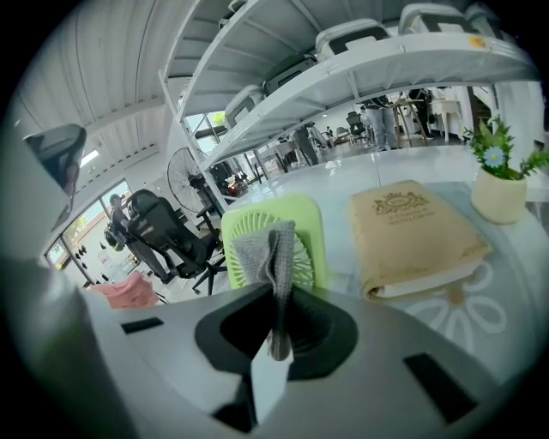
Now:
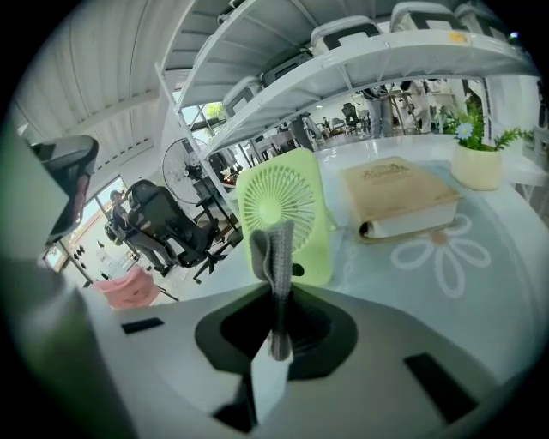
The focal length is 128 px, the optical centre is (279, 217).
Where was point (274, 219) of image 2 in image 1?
hidden
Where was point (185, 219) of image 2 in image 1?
[185, 231]
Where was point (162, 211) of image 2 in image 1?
[162, 221]
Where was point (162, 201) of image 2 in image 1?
[162, 212]
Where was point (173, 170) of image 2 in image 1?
[177, 177]
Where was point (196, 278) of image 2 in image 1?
[195, 288]
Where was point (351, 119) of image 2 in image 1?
[355, 128]
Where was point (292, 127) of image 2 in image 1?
[296, 136]
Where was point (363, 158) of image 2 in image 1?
[371, 174]
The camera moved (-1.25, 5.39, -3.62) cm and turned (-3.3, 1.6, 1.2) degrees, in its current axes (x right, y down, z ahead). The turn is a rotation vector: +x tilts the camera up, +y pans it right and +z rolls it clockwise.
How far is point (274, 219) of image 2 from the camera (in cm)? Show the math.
Same point in image 1: hidden, so can't triangulate
Depth ≈ 16.0 cm
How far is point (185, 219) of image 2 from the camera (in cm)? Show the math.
Same point in image 1: (185, 231)
Lens distortion: too large to triangulate
Depth ≈ 91.1 cm
